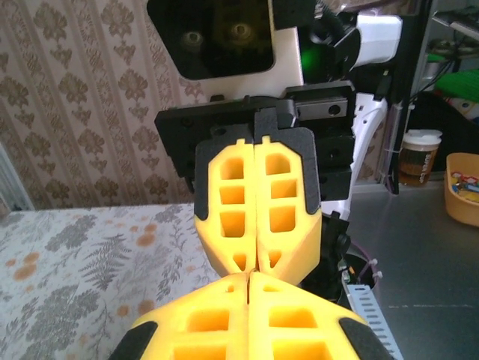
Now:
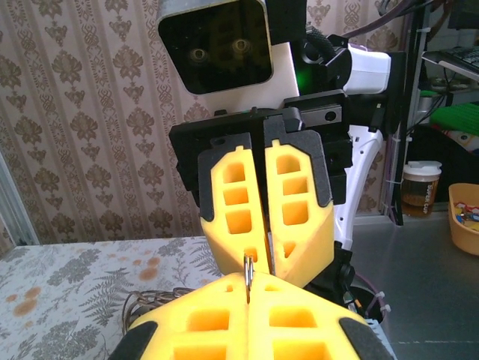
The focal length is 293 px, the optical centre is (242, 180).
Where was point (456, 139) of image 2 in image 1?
[457, 107]
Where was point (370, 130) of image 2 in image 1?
[375, 98]
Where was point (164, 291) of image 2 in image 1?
[161, 257]
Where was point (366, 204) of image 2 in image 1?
[363, 172]
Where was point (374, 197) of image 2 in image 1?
[372, 165]
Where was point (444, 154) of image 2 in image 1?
[444, 123]
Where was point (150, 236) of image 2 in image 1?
[146, 202]
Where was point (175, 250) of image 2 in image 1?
[172, 216]
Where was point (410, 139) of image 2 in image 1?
[413, 107]
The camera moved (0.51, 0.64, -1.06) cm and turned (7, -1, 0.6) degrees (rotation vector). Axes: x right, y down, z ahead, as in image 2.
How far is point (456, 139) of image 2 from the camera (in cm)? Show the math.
In image 1: (457, 107)
Lens distortion: small
Without the rotation = (457, 107) rotated by (-7, 1, -0.6) degrees = (459, 141)
Shift in x = 459 - 456 = 3 px, too small to triangulate
Depth ~ 117.0 cm
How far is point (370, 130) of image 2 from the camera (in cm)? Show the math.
In image 1: (375, 98)
Lens distortion: small
Without the rotation = (375, 98) rotated by (-7, 1, -0.6) degrees = (377, 134)
Shift in x = 377 - 370 = 7 px, too small to triangulate
Depth ~ 44.7 cm
